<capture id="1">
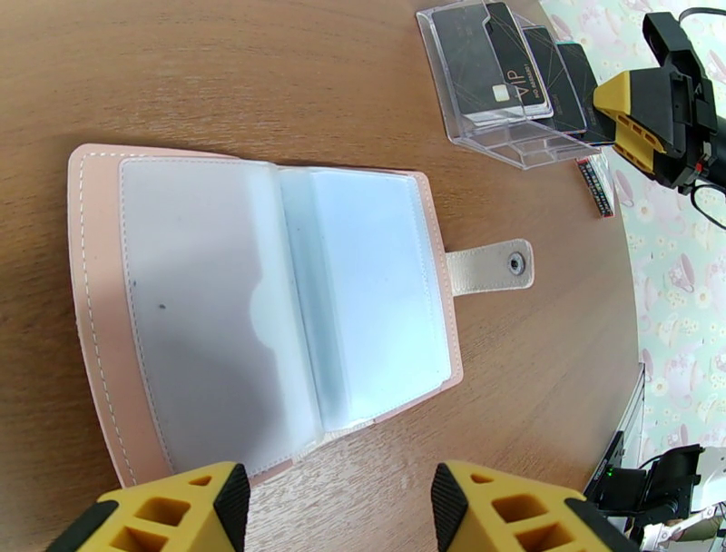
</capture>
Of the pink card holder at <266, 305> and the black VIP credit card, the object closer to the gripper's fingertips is the pink card holder.
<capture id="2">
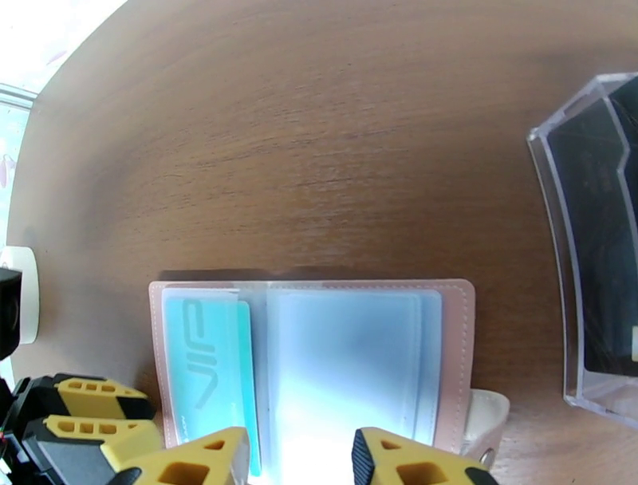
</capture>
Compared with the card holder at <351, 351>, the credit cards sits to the left in the photo.
